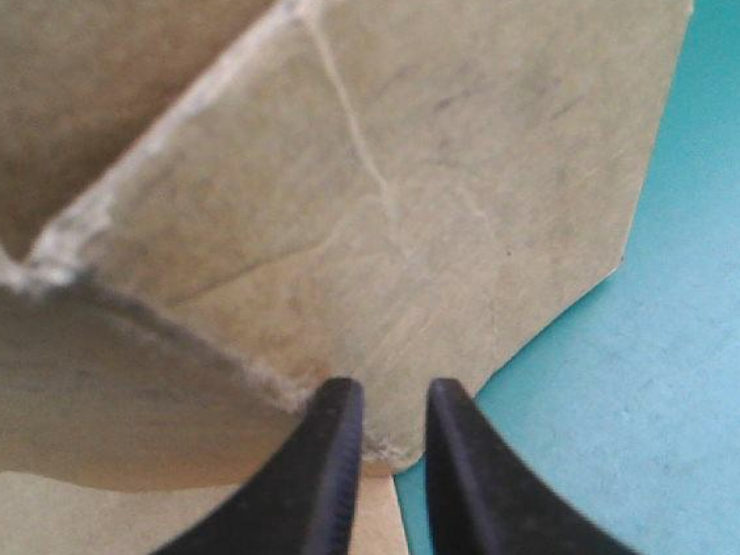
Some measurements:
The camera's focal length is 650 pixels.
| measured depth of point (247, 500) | 80 millimeters |
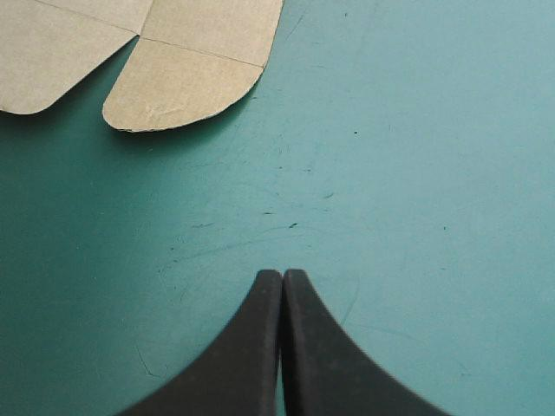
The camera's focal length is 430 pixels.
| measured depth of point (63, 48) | 313 millimeters |
